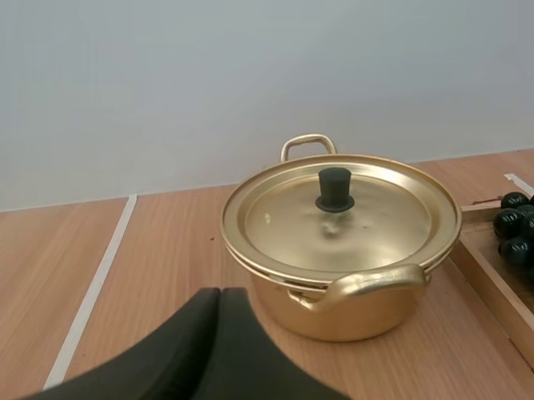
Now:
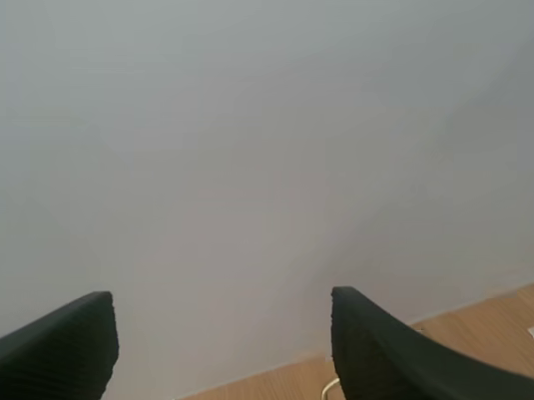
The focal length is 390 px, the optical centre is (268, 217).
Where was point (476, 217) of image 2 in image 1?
[471, 39]
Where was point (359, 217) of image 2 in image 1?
[353, 1]
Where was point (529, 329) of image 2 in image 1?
[505, 174]
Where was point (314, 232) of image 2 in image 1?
[306, 7]
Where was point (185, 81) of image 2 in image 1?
out of view
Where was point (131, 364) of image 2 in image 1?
[100, 132]
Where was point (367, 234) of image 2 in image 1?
[358, 27]
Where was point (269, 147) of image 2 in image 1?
out of view
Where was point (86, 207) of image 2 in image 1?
out of view
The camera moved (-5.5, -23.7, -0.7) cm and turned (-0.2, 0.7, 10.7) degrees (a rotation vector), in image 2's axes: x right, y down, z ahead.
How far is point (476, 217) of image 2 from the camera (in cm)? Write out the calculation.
Same point in image 1: (471, 39)
Lens distortion: small
Corrected for the turn = (471, 39) rotated by (0.2, -0.7, -10.7) degrees = (429, 4)
Shift in y = 4 - 217 = -213 px
Pixels from centre = 4 - 217 = -213 px
Depth = (focal length · move down - pixels from centre · move ahead) / shift = (390 · (-23.7) - (-213) · (-0.7)) / (-213) = (-9243 - 149.1) / (-213) = -9392.1 / (-213) = 44.1 cm
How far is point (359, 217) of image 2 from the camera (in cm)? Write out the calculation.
Same point in image 1: (353, 1)
Lens distortion: small
Corrected for the turn = (353, 1) rotated by (0.2, -0.7, -10.7) degrees = (307, -12)
Shift in y = -12 - 217 = -229 px
Pixels from centre = -12 - 217 = -229 px
Depth = (focal length · move down - pixels from centre · move ahead) / shift = (390 · (-23.7) - (-229) · (-0.7)) / (-229) = (-9243 - 160.3) / (-229) = -9403.3 / (-229) = 41.1 cm
